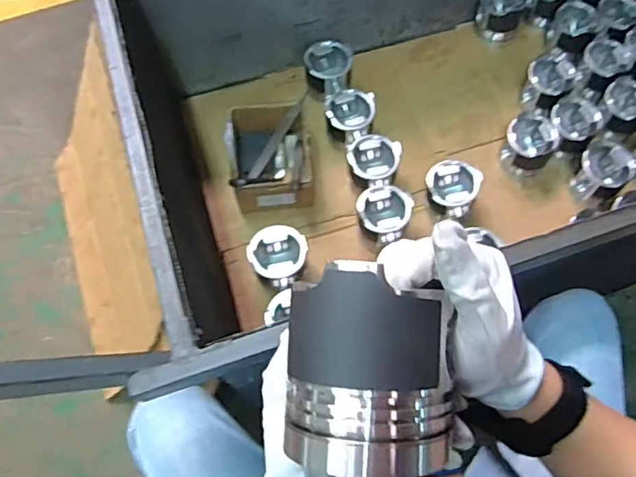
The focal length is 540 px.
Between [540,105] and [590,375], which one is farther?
[540,105]

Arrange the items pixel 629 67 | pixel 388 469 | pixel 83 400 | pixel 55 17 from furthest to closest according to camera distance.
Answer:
pixel 55 17
pixel 83 400
pixel 629 67
pixel 388 469

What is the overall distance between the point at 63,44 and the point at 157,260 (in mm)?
1239

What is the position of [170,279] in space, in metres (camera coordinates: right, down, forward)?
(-0.150, 0.042, 0.568)

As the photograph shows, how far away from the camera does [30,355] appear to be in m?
1.223

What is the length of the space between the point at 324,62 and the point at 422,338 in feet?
3.167

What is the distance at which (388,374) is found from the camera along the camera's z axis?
11.69 inches

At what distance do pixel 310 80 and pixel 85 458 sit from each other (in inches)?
36.83

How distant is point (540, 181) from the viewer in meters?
1.088

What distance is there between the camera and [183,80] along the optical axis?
3.722 feet

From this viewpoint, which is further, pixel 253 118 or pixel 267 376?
pixel 253 118

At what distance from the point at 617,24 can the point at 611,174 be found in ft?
1.145

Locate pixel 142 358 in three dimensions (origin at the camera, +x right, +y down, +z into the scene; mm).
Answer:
(-167, 115, 535)

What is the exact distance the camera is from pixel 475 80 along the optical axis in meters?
1.187

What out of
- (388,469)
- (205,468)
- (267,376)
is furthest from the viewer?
(205,468)

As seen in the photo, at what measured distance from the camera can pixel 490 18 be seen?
117.2cm

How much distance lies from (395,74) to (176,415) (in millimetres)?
880

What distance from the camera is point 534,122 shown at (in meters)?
1.044

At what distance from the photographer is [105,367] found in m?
0.517

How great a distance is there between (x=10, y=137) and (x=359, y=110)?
36.83 inches

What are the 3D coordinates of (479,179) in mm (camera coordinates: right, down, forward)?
(305, -111, 1002)

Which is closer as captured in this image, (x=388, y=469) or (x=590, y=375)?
(x=388, y=469)

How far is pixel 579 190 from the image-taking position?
103.9 cm
